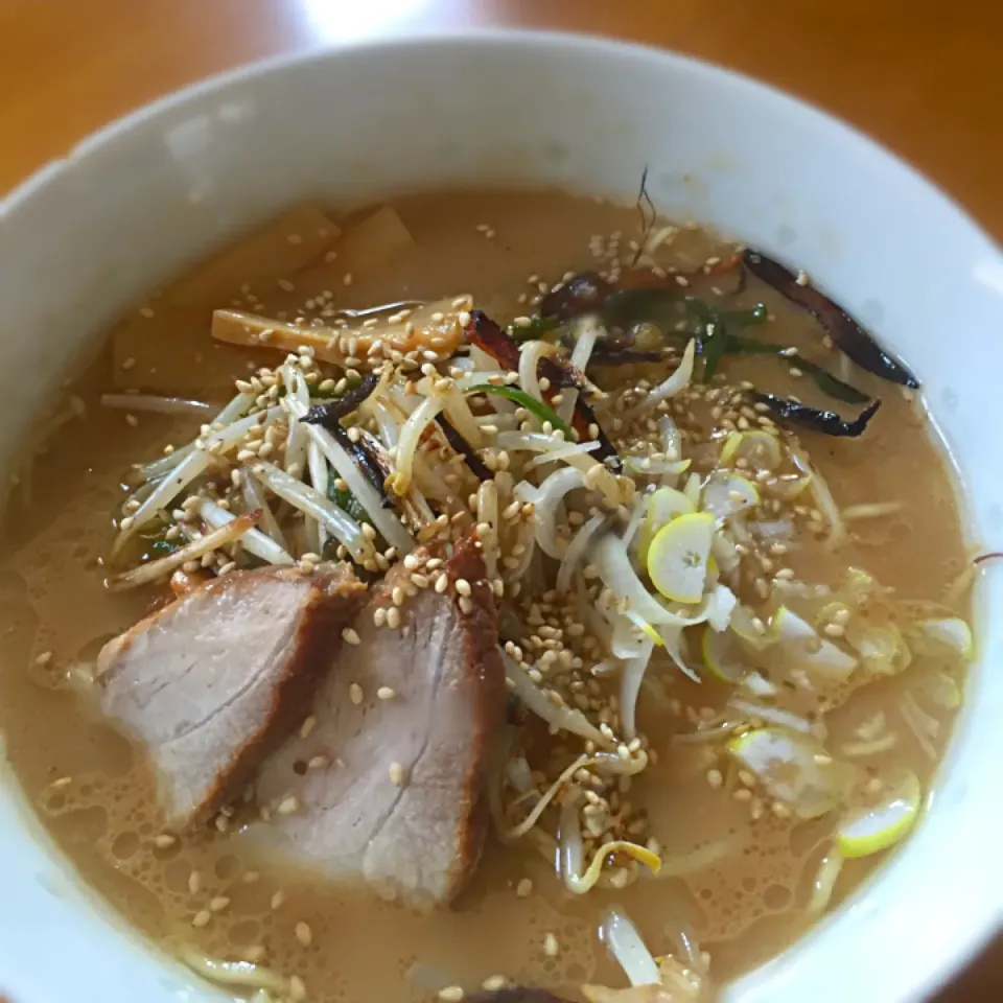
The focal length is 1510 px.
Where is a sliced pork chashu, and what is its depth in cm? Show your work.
Location: (399, 746)
Edges: (352, 881), (468, 542)
Apparent size = √((468 − 352)² + (881 − 542)²) = 358 px
Actual size ≈ 6.3 cm
Depth = focal length × actual size ÷ apparent size = 1510 × 6.3 ÷ 358 = 26.6 cm
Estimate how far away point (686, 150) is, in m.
0.33
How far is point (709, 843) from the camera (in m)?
0.27
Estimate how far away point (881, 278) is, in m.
0.32
